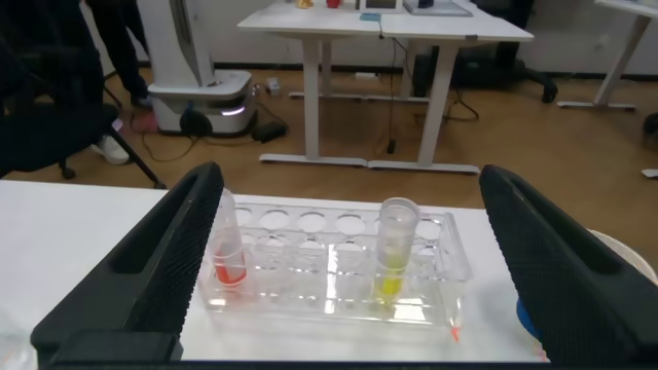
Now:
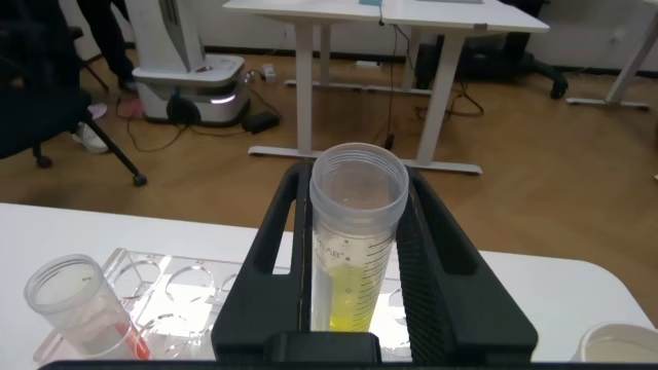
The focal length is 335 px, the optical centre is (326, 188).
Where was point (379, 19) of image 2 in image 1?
[380, 33]
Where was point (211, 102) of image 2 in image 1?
[222, 114]
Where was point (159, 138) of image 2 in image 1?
[174, 149]
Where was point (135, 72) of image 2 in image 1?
[150, 88]
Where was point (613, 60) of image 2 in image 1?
[598, 64]
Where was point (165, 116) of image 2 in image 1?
[178, 129]
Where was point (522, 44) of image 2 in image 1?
[513, 53]
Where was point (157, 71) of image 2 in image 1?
[172, 86]
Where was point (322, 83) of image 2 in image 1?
[324, 94]
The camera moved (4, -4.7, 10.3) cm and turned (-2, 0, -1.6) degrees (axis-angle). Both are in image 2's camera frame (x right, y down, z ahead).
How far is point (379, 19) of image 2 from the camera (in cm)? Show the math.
In image 1: (380, 33)
Lens distortion: small
Without the rotation = (380, 33) rotated by (2, 0, 1.6) degrees = (385, 20)
Disparity in x = 385 − 379 = 6 px, too small to triangulate
Depth by eye ≈ 120.6 cm
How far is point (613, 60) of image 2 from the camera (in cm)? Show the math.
In image 1: (598, 64)
Lens distortion: small
Without the rotation = (598, 64) rotated by (2, 0, 1.6) degrees = (605, 58)
Disparity in x = 605 − 613 = -8 px, too small to triangulate
Depth by eye ≈ 281.8 cm
